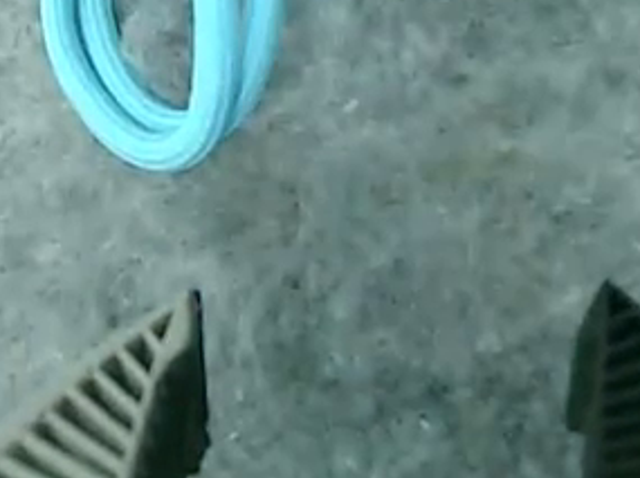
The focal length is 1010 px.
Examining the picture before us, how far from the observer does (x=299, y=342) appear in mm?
151

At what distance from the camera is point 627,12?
15.5 cm

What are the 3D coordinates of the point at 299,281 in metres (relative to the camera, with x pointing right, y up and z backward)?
(-0.003, -0.006, -0.152)

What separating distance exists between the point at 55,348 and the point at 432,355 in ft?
0.18

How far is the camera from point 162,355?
113 mm

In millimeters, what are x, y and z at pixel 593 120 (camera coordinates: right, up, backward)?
(41, 18, -152)

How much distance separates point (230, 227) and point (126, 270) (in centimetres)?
1.7

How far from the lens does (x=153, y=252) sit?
0.509 ft

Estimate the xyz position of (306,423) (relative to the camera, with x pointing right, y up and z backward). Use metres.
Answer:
(-0.002, -0.027, -0.148)

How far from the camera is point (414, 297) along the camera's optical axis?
15.0cm

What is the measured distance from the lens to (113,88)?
15.7 centimetres

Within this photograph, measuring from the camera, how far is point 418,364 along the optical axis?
0.15m

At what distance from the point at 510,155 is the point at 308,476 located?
2.20 inches

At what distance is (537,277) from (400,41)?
0.139 ft

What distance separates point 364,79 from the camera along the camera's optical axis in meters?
0.16

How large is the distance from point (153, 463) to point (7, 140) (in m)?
0.08

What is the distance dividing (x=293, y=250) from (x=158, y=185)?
24mm

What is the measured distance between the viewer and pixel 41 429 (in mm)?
103
